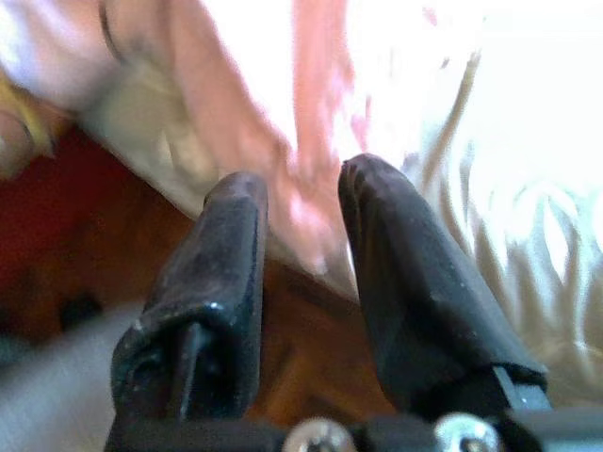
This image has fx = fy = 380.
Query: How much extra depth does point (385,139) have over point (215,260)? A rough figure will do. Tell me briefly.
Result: Point (385,139) sits 6 inches further back.
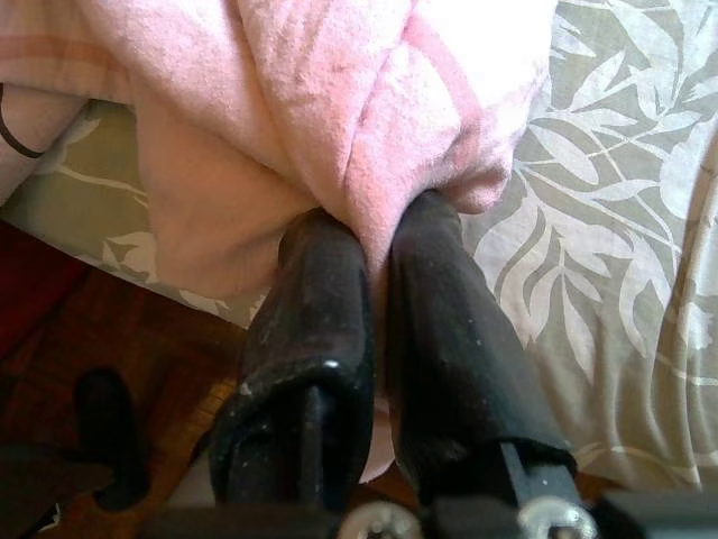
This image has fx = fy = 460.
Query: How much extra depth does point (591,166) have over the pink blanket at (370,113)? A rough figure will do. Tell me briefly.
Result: Point (591,166) sits 7 inches further back.
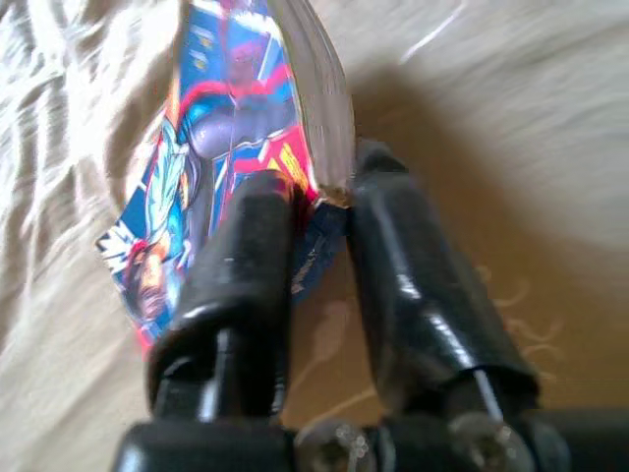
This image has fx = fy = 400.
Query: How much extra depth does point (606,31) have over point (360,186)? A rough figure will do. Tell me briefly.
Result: Point (606,31) sits 2 inches further back.
